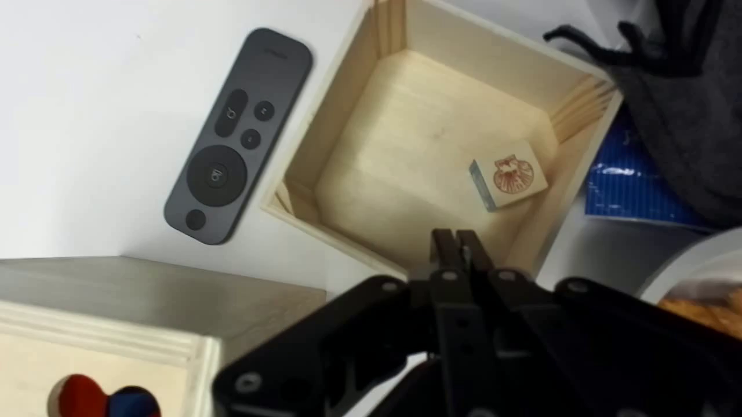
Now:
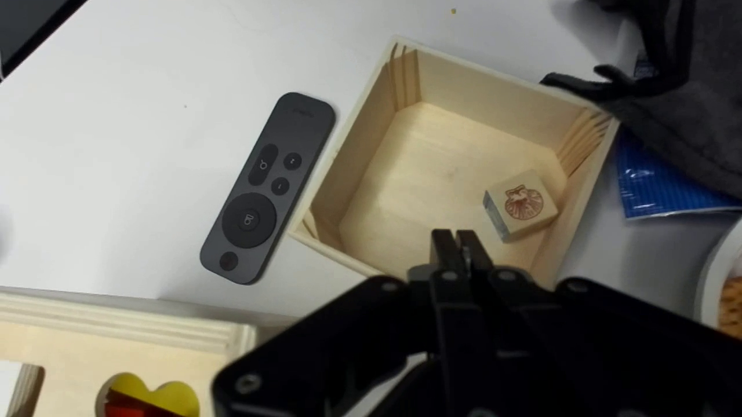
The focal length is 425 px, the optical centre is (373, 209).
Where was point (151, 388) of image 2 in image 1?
[107, 391]
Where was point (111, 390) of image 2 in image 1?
[63, 393]
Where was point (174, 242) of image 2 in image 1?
[134, 196]
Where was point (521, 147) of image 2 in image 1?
[513, 107]
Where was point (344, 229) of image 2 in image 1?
[320, 193]
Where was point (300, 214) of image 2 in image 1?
[272, 183]
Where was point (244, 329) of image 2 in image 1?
[207, 343]
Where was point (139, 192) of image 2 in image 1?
[92, 138]
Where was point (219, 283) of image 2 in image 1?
[187, 242]
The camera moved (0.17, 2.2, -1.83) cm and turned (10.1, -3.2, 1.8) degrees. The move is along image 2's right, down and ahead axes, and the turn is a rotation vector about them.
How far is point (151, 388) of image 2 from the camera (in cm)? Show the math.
Match in image 1: (107, 391)
Lens distortion: small
With the camera's turn undone = (107, 391) rotated by (-10.1, 3.2, -1.8) degrees = (122, 488)
Shift in y = 488 − 388 = 100 px
Pixels from centre = 488 − 209 = 279 px
Depth = (focal length × move down − pixels from centre × move ahead) / shift = (425 × 2.2 − 279 × (-1.83)) / 100 = (935 − (-510.57)) / 100 = 1445.57 / 100 = 14.5 cm
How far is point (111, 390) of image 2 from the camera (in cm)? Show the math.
Match in image 1: (63, 393)
Lens distortion: small
With the camera's turn undone = (63, 393) rotated by (-10.1, 3.2, -1.8) degrees = (77, 491)
Shift in y = 491 − 390 = 101 px
Pixels from centre = 491 − 209 = 282 px
Depth = (focal length × move down − pixels from centre × move ahead) / shift = (425 × 2.2 − 282 × (-1.83)) / 101 = (935 − (-516.06)) / 101 = 1451.06 / 101 = 14.4 cm
